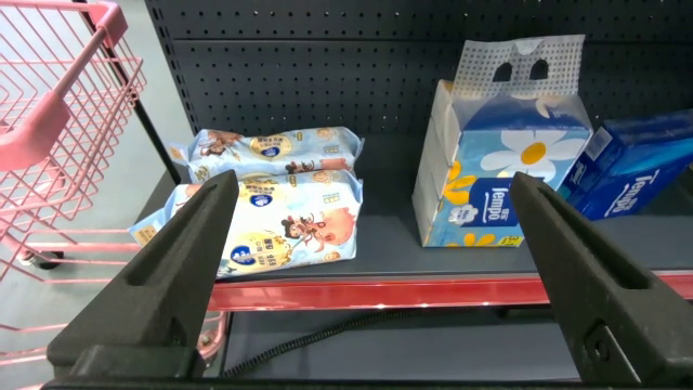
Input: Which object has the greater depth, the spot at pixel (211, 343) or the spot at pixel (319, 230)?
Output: the spot at pixel (211, 343)
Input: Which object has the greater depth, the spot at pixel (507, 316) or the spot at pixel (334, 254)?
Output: the spot at pixel (507, 316)
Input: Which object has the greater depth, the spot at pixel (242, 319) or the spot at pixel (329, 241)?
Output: the spot at pixel (242, 319)
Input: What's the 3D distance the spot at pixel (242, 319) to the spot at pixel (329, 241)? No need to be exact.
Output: 517 mm
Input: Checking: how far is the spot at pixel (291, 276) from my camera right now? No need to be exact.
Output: 440 mm
